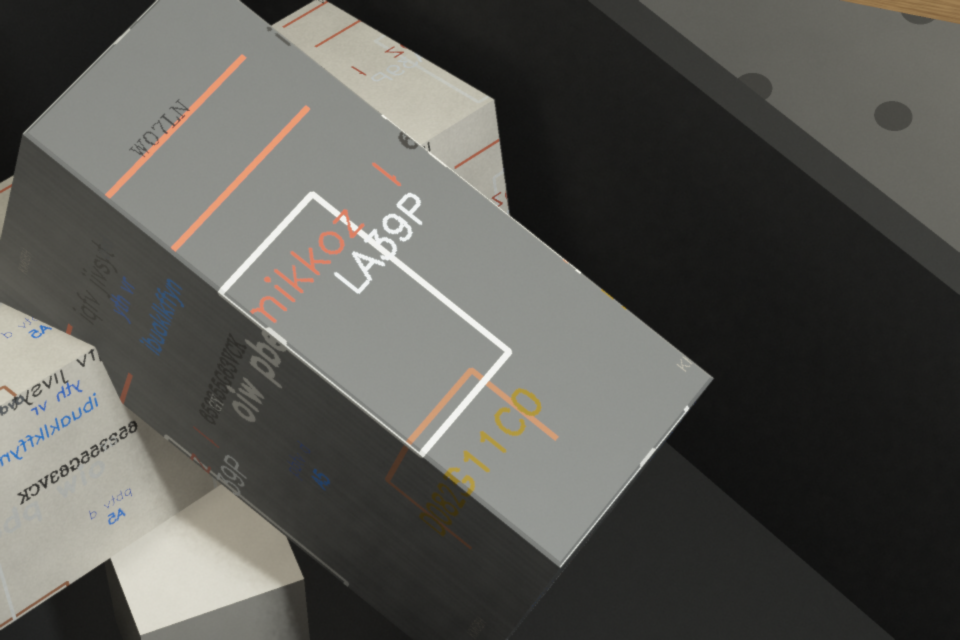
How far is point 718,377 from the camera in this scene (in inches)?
34.81

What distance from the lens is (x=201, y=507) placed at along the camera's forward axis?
852mm

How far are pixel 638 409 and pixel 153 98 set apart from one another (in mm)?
136

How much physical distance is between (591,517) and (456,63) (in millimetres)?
205

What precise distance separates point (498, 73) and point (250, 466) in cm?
14.9

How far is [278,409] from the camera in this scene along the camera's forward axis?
0.757 metres

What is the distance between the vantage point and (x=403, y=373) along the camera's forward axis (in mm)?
732

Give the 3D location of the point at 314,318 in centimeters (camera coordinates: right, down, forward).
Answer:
(-3.8, 0.0, 73.2)

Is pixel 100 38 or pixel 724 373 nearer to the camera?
pixel 724 373

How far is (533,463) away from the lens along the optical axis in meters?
0.730

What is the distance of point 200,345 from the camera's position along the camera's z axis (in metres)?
0.758

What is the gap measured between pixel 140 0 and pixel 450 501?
27.2 cm

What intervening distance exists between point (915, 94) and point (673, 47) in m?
0.228

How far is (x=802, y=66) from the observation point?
1.021 m

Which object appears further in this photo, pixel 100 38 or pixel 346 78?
pixel 100 38

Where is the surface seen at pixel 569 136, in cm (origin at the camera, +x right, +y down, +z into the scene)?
(2.5, -5.0, 86.7)

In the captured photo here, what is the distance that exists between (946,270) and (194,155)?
7.23 inches

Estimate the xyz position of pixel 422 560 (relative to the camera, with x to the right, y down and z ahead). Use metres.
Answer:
(-0.014, 0.059, 0.768)

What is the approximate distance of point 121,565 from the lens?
842 mm

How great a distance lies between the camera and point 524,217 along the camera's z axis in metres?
0.918
